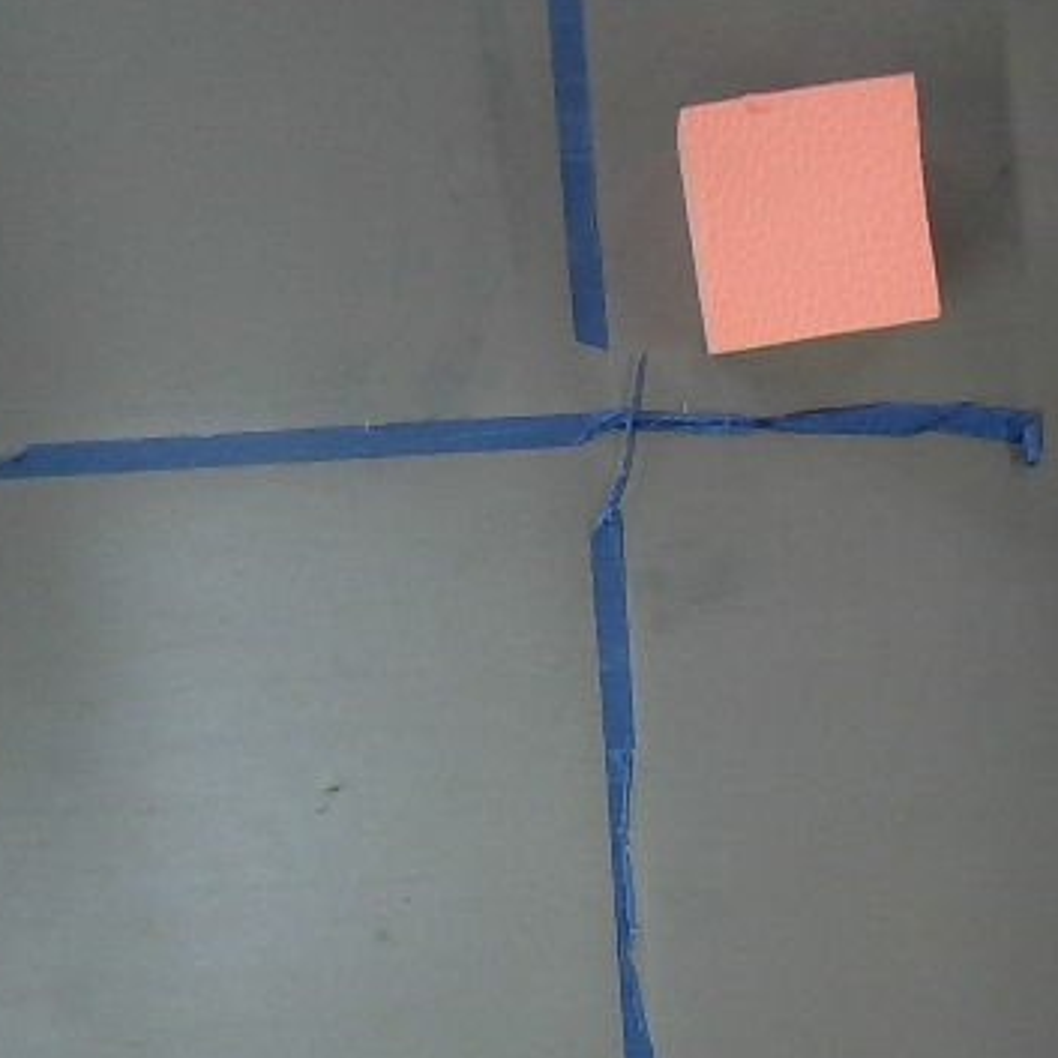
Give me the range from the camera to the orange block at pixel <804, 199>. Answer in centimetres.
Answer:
34.9
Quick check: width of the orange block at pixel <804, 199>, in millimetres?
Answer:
59
